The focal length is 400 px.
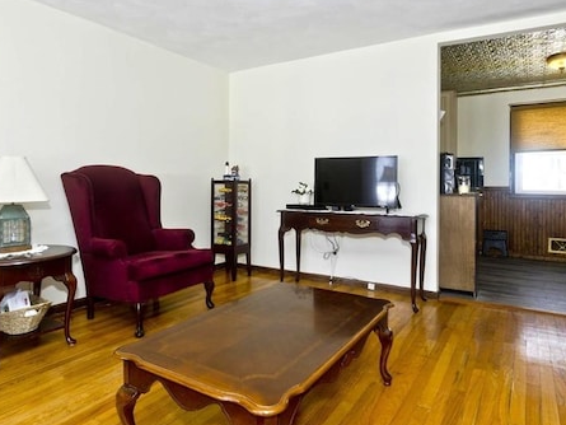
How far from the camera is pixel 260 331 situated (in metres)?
1.75

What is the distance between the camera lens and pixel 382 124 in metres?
4.00

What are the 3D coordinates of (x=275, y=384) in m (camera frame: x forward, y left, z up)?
(1.29, 0.03, -0.55)

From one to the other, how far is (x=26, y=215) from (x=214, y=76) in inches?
110

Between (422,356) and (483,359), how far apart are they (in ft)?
1.18

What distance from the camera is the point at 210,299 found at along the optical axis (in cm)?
335

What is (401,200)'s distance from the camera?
3961mm

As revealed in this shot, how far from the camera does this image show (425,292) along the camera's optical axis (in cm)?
385

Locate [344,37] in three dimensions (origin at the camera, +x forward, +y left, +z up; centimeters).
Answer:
(375, -58, 167)

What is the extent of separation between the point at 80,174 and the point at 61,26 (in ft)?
4.10

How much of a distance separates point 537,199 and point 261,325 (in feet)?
18.5

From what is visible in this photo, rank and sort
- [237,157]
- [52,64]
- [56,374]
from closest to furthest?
[56,374] < [52,64] < [237,157]

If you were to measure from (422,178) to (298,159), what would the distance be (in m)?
1.36

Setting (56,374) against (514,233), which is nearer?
(56,374)

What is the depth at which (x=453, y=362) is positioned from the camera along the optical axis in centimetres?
246

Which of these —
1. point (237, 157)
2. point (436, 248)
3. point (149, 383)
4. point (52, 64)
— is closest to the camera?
point (149, 383)

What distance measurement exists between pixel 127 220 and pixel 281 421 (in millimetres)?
2474

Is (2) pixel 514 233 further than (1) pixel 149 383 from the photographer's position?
Yes

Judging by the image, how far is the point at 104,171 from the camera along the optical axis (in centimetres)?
321

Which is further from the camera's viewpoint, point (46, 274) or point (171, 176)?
point (171, 176)

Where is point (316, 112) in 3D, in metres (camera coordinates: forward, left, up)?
(4.35, -0.36, 1.10)

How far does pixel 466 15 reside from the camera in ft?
10.7

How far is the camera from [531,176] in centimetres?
602
